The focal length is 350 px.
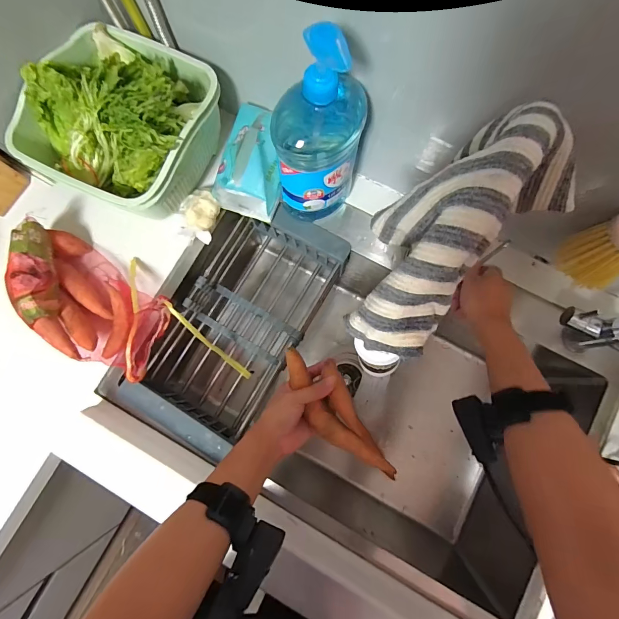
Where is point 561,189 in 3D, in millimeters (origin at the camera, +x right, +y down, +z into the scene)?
(182, -86, 255)

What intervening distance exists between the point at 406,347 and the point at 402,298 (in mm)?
33

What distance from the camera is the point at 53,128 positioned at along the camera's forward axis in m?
0.487

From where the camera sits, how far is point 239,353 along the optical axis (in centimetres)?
60.2

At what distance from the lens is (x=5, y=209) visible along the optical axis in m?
0.577

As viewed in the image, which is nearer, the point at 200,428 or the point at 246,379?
the point at 200,428

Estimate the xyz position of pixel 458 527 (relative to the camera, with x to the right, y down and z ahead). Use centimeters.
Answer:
(26.9, 39.4, 63.9)

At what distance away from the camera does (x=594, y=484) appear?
0.279 metres

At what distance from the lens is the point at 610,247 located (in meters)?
0.384

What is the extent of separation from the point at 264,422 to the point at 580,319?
420 millimetres

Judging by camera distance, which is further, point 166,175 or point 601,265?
point 166,175

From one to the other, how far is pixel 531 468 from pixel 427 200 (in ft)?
0.832

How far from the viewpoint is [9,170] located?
1.849 feet

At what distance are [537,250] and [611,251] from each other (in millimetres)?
155

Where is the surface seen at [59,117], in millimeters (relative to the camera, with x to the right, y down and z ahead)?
(-340, -262, 481)

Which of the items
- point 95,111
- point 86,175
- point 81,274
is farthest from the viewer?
point 81,274

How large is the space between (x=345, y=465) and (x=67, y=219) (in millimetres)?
740

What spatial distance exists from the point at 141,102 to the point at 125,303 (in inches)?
10.85

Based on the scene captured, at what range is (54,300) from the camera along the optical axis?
0.510 metres

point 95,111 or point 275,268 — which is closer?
point 95,111

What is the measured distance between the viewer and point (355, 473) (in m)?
0.812

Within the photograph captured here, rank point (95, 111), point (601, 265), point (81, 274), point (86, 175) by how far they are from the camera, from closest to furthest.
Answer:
point (601, 265) < point (95, 111) < point (86, 175) < point (81, 274)

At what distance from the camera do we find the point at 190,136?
0.463 m
